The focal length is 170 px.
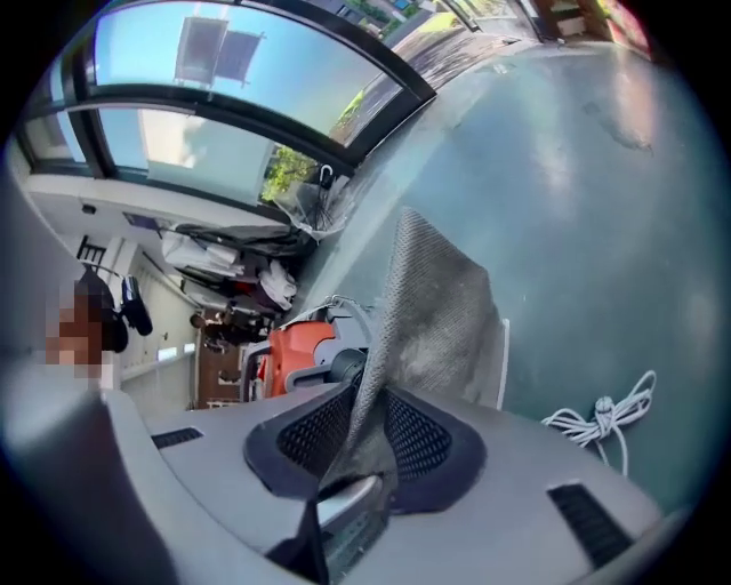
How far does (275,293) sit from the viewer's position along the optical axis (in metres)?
1.534

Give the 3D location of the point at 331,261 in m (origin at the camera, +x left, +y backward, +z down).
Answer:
(0.219, -1.118, -0.246)

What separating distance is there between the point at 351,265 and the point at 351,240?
0.559 ft

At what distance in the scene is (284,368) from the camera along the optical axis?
18.3 cm

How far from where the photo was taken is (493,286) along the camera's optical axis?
0.380 meters

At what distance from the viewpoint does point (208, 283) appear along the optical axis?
143.7 centimetres

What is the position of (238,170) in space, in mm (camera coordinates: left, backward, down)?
(1069, -1065, -1077)

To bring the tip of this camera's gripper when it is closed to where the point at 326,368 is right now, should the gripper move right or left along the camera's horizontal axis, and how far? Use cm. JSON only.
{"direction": "left", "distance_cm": 3.5}

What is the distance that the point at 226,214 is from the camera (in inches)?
51.50

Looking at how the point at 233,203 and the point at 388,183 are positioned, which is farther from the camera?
the point at 233,203

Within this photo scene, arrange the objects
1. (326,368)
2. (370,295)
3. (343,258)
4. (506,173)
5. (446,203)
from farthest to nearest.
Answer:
1. (343,258)
2. (370,295)
3. (446,203)
4. (506,173)
5. (326,368)

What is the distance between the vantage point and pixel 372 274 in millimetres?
766

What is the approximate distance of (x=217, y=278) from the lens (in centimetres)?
138.5

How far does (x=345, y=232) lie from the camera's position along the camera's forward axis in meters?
1.046

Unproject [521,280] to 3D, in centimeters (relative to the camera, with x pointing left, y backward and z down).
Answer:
(-36.9, -32.5, -4.2)

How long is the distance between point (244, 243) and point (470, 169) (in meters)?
1.566

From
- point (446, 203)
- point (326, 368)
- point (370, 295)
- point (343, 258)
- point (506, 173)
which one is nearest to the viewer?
point (326, 368)

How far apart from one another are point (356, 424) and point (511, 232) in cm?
52.5

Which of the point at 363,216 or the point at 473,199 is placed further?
the point at 363,216

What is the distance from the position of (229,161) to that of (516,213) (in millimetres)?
1846

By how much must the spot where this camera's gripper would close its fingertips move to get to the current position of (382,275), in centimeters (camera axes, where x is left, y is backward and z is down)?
(-7.9, -61.4, -14.7)

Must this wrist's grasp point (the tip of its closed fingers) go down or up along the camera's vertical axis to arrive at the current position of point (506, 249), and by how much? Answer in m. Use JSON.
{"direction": "up", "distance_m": 0.178}

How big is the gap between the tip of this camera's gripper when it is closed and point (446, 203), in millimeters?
633

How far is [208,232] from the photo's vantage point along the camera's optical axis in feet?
3.603

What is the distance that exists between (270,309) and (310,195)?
1163 millimetres

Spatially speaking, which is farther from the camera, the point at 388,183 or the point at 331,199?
the point at 331,199

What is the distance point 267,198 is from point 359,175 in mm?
1106
